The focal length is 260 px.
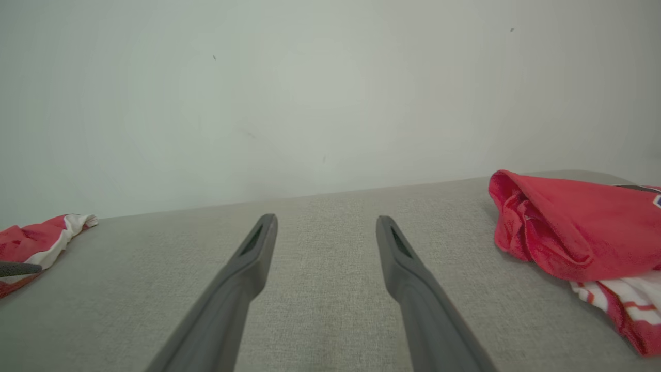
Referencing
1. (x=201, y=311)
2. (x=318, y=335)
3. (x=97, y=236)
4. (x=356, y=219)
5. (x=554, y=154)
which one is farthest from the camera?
(x=554, y=154)

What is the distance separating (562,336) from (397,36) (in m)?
0.501

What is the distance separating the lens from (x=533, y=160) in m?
0.528

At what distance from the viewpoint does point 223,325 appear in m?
0.062

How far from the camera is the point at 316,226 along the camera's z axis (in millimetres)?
308

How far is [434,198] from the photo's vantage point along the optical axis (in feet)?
1.073

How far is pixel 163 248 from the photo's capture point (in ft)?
1.064

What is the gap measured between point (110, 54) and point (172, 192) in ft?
1.102

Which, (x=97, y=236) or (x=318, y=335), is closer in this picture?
(x=318, y=335)

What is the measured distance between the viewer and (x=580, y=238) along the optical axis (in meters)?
0.174

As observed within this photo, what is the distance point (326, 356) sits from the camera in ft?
0.547

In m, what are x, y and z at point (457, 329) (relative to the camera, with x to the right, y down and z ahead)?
(0.032, 0.030, 0.061)

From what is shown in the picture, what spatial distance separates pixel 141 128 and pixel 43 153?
35.3 cm

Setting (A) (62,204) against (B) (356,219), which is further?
(A) (62,204)

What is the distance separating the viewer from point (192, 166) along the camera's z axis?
2.084 ft

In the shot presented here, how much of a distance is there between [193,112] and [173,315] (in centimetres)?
49.9

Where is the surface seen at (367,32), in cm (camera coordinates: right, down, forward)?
(7.5, -32.2, 46.3)

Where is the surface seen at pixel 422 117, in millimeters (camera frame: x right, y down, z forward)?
(196, -181, 516)

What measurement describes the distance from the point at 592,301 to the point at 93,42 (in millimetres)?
885

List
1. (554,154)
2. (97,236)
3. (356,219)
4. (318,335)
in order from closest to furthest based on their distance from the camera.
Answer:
(318,335), (356,219), (97,236), (554,154)

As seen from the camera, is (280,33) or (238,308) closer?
(238,308)

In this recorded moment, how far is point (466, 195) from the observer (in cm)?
32.3

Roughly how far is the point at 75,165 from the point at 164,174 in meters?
0.279
